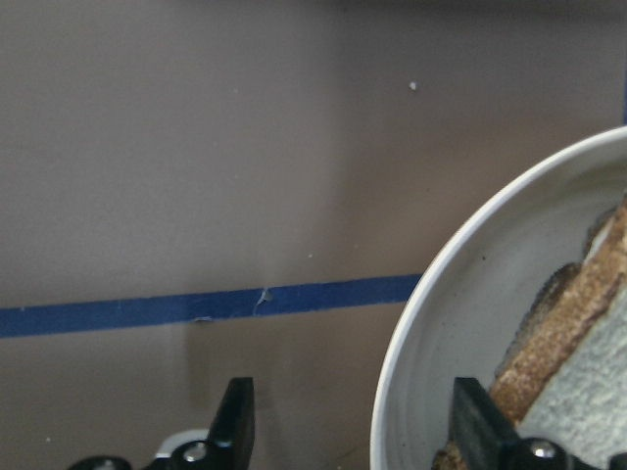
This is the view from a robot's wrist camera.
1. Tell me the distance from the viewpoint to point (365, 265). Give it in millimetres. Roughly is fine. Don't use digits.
one hundred sixty-one millimetres
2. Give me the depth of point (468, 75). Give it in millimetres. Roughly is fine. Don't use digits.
one hundred fifty-six millimetres
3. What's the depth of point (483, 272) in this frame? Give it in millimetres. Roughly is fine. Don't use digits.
one hundred sixty-two millimetres
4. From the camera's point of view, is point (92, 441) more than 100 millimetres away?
yes
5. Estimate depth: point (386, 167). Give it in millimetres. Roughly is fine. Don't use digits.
one hundred fifty-seven millimetres
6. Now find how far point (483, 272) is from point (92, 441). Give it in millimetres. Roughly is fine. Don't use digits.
one hundred forty-eight millimetres
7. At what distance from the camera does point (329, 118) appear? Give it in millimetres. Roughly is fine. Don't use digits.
one hundred fifty-one millimetres
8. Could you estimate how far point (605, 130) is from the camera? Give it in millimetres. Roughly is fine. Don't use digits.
one hundred sixty-seven millimetres
